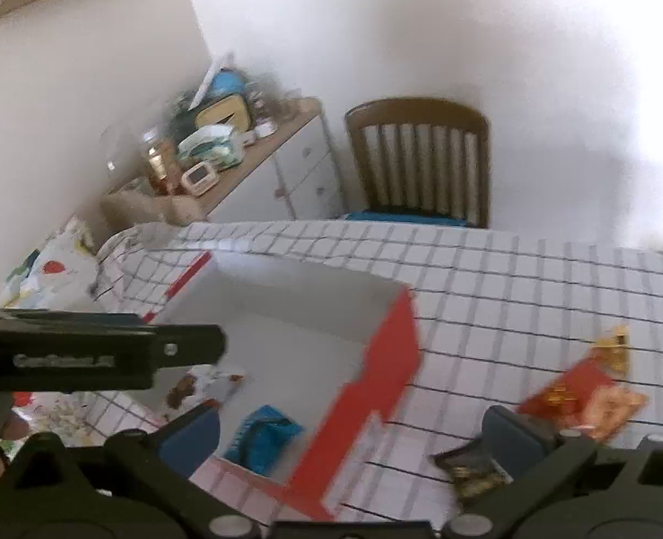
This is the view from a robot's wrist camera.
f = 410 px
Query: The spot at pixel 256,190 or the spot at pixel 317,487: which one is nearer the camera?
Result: The spot at pixel 317,487.
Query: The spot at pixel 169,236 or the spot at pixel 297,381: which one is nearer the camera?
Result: The spot at pixel 297,381.
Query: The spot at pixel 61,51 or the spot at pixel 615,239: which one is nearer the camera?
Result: The spot at pixel 61,51.
